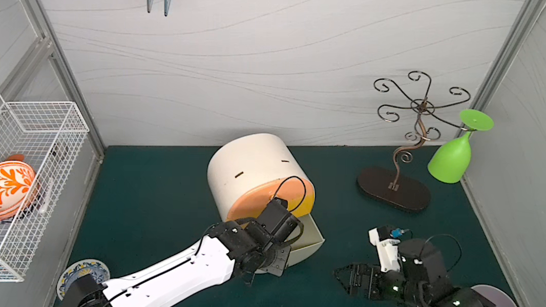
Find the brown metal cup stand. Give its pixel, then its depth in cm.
(395, 189), 111.4 cm
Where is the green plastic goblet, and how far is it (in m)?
(449, 164), 0.888 m
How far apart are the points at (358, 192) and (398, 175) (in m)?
0.129
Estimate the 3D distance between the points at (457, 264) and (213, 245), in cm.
42.3
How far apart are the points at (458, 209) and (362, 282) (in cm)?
54.1
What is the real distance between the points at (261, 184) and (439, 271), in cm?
38.3
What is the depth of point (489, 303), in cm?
58.2
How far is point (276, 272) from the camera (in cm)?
73.8
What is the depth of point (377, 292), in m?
0.723
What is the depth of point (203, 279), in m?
0.523
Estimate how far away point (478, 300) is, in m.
0.589
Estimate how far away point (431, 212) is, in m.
1.092
